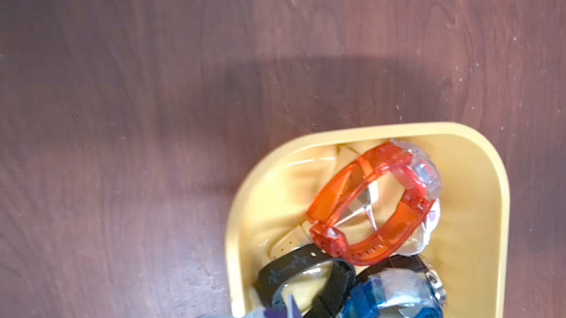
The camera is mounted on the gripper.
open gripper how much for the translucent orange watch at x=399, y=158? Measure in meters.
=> 0.080 m.
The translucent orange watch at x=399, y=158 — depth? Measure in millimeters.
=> 182 mm.
